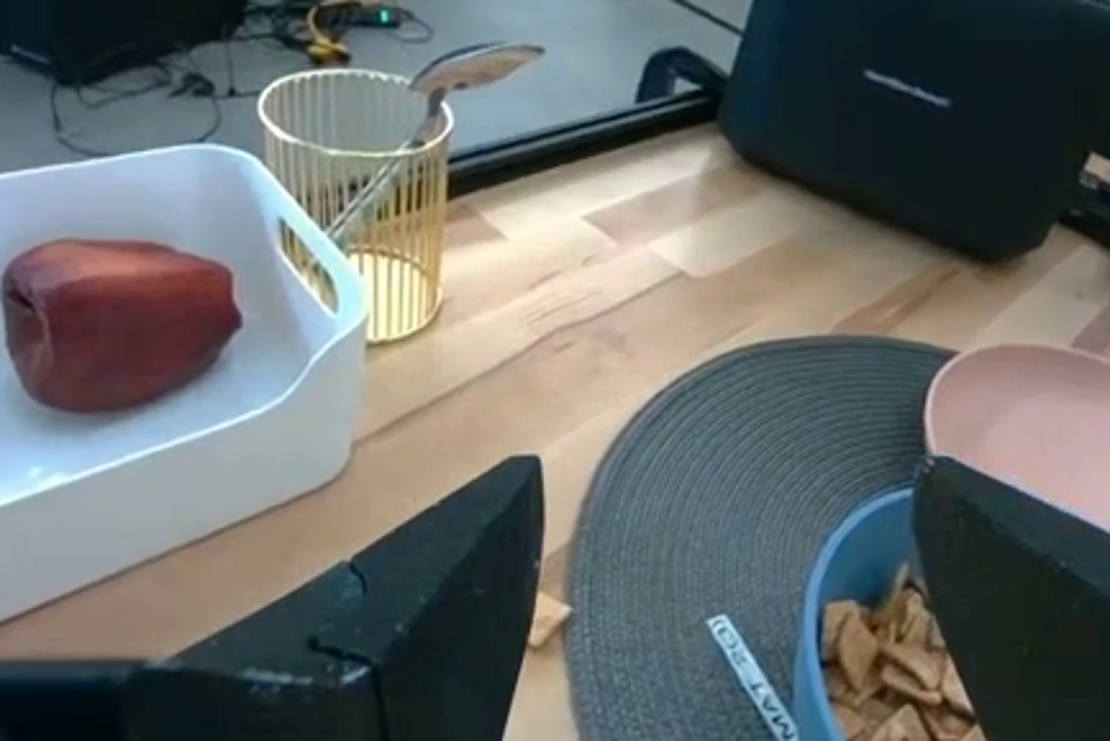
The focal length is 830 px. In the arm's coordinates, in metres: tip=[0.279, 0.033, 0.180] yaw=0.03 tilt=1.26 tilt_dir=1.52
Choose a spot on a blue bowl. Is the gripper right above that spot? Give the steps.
Blue bowl: pixel (872, 544)
Spot straight below the gripper: below the image
Gap right in the image ≈ 0.097 m
Gap up in the image ≈ 0.106 m
Image right, in the arm's axes = (cos(yaw), sin(yaw)) = (cos(0.03), sin(0.03)) = (1.000, 0.030)
Image up, in the arm's axes = (-sin(yaw), cos(yaw)) = (-0.030, 1.000)
Move = gap right × image right + gap up × image up = 0.097 × (1.000, 0.030) + 0.106 × (-0.030, 1.000) = (0.094, 0.109) m
New position = tip + move = (0.279, 0.033) + (0.094, 0.109) = (0.373, 0.142) m
Distance to move = √(0.094² + 0.109²) = 0.144 m
Lined up (within 0.02 m)? 0.144 ≥ 0.02, so no
